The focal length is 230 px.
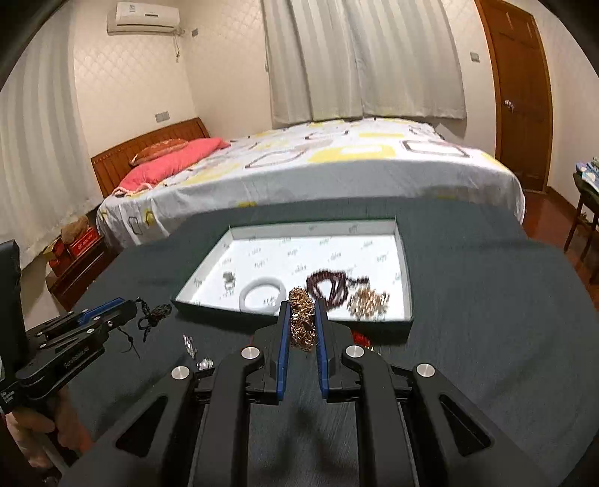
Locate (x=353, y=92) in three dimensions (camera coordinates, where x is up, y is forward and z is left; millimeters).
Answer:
(1250, 1457, -401)

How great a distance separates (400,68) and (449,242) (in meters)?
1.710

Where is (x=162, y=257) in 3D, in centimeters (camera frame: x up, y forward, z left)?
(-1.5, 47.7, 33.7)

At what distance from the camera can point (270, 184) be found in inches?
25.36

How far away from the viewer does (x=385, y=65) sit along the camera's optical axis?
1236mm

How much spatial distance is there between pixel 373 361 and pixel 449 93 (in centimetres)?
206.1

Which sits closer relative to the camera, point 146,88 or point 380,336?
point 380,336

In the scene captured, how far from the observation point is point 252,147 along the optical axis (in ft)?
4.010

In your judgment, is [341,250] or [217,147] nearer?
[341,250]

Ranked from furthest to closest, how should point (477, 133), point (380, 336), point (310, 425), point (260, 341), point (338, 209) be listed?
1. point (477, 133)
2. point (338, 209)
3. point (380, 336)
4. point (310, 425)
5. point (260, 341)

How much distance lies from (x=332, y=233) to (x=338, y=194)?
0.222 metres

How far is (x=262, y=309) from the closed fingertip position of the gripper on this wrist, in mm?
183

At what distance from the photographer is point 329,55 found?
51.70 inches

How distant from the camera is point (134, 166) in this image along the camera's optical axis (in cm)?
127.4

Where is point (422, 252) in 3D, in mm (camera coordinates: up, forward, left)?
(-2, 328, -188)

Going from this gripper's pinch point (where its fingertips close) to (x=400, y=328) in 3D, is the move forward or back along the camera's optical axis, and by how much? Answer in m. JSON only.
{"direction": "forward", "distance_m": 0.081}

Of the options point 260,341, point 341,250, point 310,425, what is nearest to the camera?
point 260,341

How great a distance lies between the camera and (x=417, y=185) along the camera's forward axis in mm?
513

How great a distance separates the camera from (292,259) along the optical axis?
377 mm

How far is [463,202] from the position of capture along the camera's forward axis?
1.502 ft

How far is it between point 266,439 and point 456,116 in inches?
84.18

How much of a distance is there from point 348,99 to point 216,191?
4.677 feet

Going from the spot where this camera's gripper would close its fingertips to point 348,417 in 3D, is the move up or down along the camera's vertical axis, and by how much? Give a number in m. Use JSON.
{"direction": "down", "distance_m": 0.115}

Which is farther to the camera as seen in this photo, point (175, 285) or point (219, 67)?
point (219, 67)

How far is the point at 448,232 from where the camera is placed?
1.181ft

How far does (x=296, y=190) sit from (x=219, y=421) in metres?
0.617

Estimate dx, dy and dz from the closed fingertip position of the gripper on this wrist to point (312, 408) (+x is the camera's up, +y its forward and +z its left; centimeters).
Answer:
(-11.3, 5.2, -0.8)
